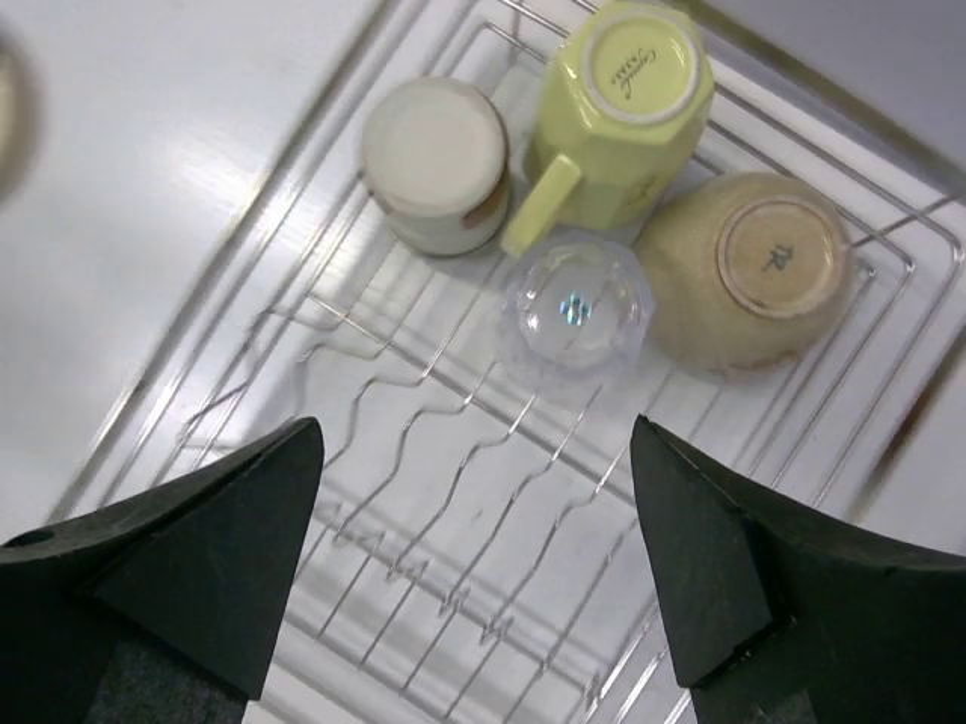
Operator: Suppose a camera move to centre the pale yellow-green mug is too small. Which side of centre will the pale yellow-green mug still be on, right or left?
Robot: right
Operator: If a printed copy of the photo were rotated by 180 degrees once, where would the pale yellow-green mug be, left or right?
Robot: left
